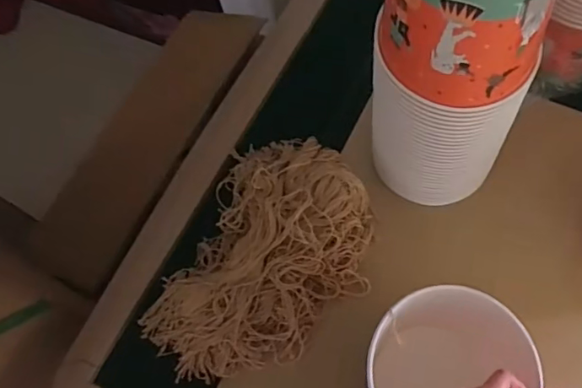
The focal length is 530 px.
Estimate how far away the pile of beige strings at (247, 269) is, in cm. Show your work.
Edges: (318, 141), (179, 380)
Actual size ≈ 33.5 cm
Size in the image = √((318 - 179)² + (380 - 141)²) = 276 px
Distance = focal length · actual size / size in the image = 530 · 33.5 / 276 = 64.3 cm
